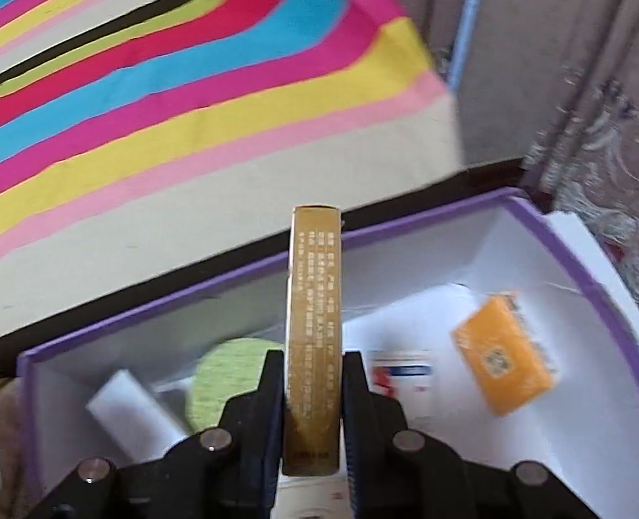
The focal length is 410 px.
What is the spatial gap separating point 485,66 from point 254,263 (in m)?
0.672

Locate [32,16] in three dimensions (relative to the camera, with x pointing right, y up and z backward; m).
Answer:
(-0.401, 0.340, -0.384)

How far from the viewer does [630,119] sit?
561 mm

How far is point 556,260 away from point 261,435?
197 mm

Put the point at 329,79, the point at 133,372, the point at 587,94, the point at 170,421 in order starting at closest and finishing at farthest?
the point at 170,421 → the point at 133,372 → the point at 329,79 → the point at 587,94

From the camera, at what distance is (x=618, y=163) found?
63.7 centimetres

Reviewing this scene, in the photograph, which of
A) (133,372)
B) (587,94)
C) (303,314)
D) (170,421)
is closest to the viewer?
(303,314)

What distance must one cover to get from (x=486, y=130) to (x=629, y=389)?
0.762 m

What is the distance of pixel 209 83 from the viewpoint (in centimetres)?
28.6

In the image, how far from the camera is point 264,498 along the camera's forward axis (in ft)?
0.214

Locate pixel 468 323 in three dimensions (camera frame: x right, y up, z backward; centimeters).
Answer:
(10.3, -4.5, -26.6)

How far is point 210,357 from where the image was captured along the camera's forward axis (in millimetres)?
242

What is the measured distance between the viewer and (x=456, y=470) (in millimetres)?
68

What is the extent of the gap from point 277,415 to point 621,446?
22.5cm

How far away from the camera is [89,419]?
20.3 centimetres

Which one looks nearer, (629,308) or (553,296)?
(553,296)

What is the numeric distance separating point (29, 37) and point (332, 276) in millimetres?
549

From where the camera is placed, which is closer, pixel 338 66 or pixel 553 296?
pixel 553 296

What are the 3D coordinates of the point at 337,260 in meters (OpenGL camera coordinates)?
(0.005, 0.000, -0.115)

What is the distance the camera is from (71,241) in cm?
21.2

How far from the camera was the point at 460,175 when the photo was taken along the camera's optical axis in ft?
0.764

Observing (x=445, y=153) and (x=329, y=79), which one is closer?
(x=445, y=153)

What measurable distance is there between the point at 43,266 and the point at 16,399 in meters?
0.082
